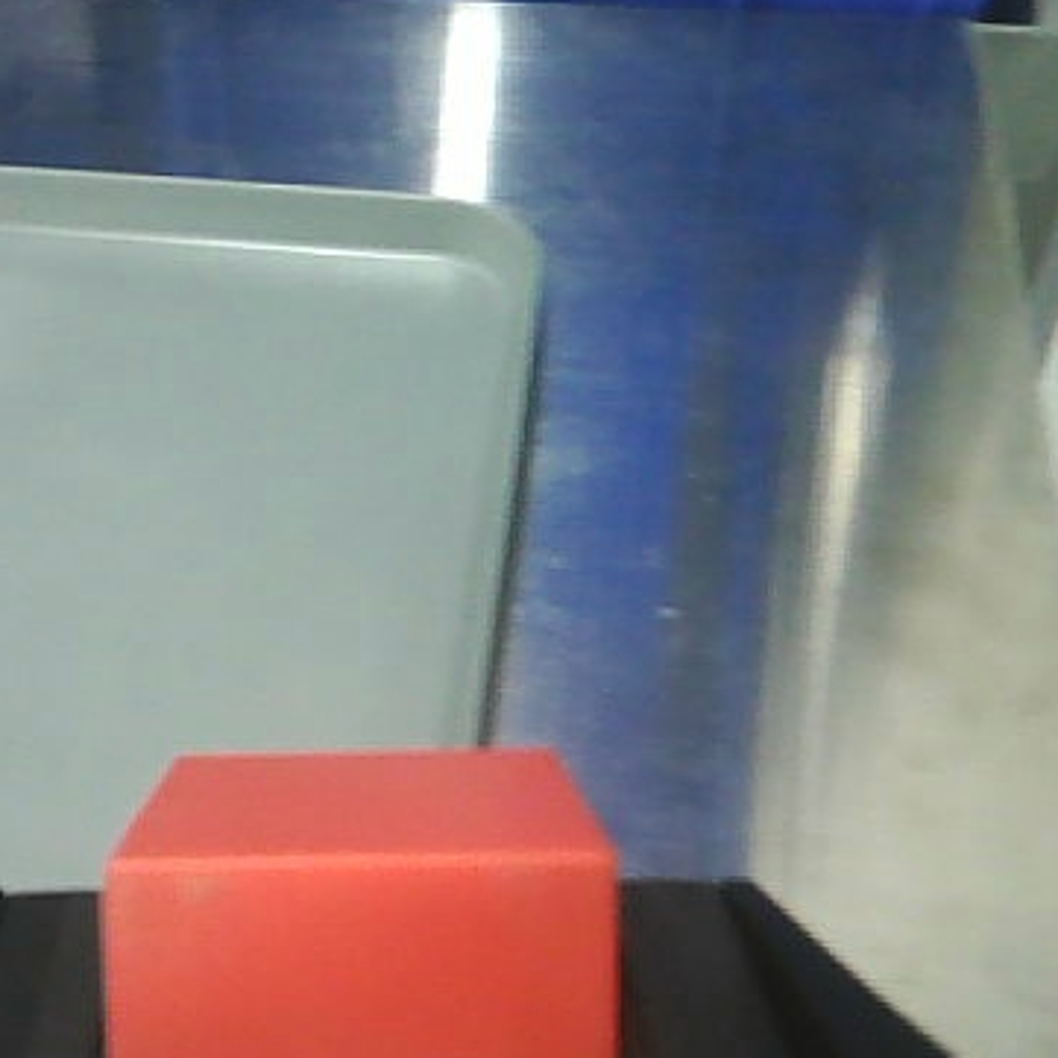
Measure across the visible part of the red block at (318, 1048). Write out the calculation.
True span ≈ 3.3 cm
Endpoints: (108, 1050), (620, 1046)
Apparent span = √((620 − 108)² + (1050 − 1046)²) = 512 px
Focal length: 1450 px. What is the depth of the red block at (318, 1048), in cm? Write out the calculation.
Distance = focal length × true span / apparent span = 1450 × 3.3 / 512 = 9.3 cm
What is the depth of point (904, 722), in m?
0.305
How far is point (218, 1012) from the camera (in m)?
0.092
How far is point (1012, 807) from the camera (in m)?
0.292
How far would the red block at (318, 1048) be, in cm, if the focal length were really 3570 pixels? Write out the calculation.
Distance = focal length × true span / apparent span = 3570 × 3.3 / 512 = 23.0 cm
